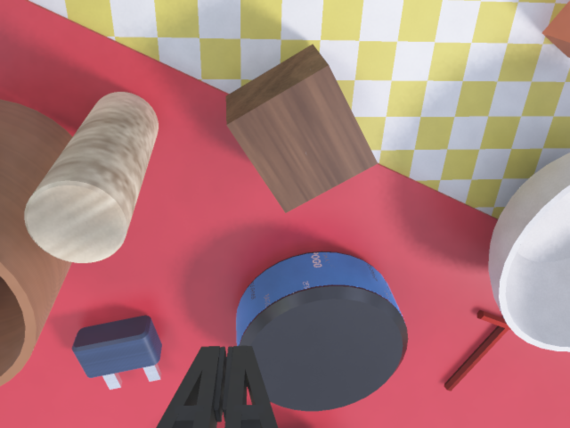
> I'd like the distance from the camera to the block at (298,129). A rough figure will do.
173 mm
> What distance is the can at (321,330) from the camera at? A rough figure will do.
223 mm
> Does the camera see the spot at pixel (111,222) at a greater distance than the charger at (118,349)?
Nope
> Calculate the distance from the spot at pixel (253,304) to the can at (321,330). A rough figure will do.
35 mm
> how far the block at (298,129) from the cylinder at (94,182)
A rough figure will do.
75 mm
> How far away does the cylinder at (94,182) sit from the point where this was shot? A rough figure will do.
128 mm
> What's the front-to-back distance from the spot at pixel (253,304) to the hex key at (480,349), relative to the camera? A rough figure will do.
61 mm
